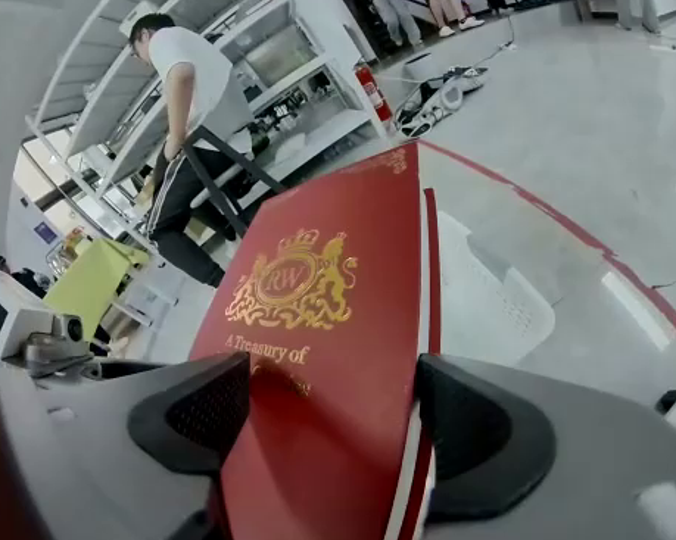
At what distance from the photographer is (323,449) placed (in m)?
0.07

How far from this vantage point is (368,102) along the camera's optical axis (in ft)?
3.59

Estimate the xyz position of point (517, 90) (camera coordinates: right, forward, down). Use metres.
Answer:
(0.936, 0.736, -0.881)

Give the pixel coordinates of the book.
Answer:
(318, 423)

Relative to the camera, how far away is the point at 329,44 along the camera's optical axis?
107.1 centimetres

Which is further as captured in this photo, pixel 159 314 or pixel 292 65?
pixel 159 314

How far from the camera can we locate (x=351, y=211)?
117mm

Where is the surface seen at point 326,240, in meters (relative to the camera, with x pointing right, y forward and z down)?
(-0.006, 0.116, -0.015)

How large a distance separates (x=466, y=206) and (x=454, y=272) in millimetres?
282

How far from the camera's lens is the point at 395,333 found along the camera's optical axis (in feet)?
0.28

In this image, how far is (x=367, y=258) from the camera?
0.10 meters

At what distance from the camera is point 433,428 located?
0.236 ft

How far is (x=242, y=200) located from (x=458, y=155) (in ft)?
4.35

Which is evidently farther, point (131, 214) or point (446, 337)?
point (131, 214)

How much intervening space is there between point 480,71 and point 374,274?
1616 millimetres

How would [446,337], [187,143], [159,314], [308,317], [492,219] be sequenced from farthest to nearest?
[159,314] > [187,143] > [492,219] > [446,337] > [308,317]

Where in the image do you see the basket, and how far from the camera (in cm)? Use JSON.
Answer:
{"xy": [494, 290], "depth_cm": 28.7}

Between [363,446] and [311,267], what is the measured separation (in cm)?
8.1

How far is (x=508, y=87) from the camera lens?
0.79m
